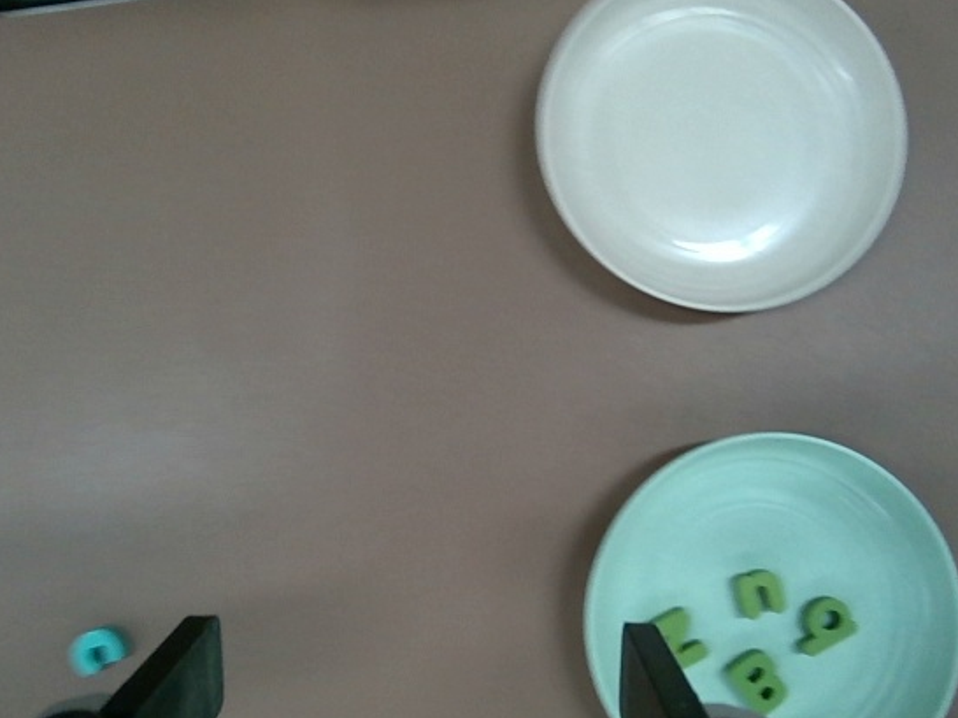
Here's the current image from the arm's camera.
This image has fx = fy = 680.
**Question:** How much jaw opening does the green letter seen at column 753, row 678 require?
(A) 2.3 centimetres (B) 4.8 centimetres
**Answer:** A

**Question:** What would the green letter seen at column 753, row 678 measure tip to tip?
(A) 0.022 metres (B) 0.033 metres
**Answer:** B

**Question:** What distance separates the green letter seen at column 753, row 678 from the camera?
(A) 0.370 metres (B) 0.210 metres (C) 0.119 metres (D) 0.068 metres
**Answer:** A

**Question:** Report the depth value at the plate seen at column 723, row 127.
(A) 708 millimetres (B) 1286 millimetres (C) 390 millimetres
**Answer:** C

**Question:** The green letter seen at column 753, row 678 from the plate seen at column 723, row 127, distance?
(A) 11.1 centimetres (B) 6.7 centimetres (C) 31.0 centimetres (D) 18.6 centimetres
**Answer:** C

